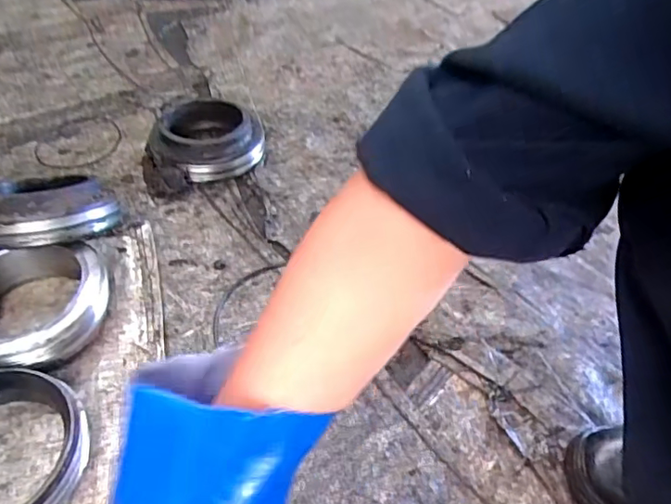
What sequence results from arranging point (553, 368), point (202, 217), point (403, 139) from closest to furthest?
point (403, 139), point (553, 368), point (202, 217)

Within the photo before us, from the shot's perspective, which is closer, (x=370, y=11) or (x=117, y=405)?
(x=117, y=405)

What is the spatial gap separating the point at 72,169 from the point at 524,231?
706 mm

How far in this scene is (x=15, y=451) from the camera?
494 mm

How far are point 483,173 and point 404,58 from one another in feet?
2.853

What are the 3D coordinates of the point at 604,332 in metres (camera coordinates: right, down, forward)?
(0.287, 0.086, 0.598)

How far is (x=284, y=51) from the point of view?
1.040 meters

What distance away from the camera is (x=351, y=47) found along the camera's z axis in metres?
1.059

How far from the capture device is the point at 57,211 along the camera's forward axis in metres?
0.577

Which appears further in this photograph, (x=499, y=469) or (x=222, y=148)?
(x=222, y=148)

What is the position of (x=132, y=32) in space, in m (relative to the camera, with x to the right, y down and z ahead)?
(-0.402, -0.434, 1.104)

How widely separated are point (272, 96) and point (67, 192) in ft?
1.410

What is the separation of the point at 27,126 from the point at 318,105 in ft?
1.462

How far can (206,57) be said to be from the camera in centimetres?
100.1

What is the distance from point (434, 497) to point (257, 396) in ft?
0.911

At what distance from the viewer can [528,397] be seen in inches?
21.46

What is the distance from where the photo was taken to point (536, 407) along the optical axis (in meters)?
0.538

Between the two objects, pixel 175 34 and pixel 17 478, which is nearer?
pixel 17 478

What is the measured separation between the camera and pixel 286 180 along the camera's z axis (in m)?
0.766

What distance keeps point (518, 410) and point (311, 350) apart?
34.2 centimetres

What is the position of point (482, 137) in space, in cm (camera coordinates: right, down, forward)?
(5.8, -4.5, 22.3)

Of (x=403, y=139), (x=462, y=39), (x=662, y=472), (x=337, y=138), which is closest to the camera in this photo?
(x=403, y=139)

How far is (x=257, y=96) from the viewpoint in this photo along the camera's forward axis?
0.923 metres
